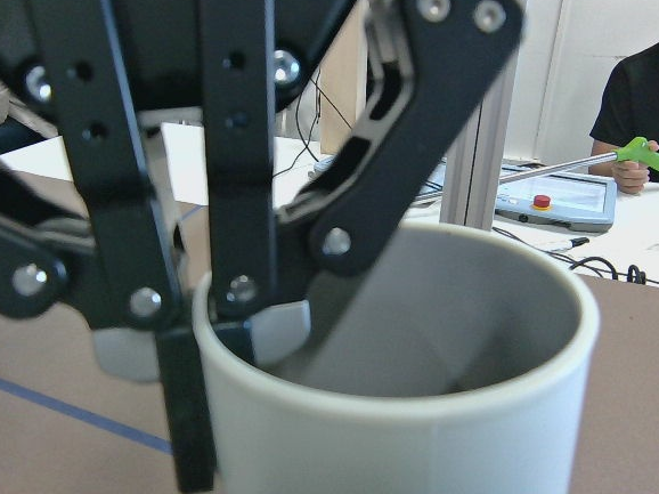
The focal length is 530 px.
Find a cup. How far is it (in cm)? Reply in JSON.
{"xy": [439, 385], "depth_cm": 15.6}
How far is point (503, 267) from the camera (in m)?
0.14
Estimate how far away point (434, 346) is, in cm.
15.5
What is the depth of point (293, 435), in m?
0.08
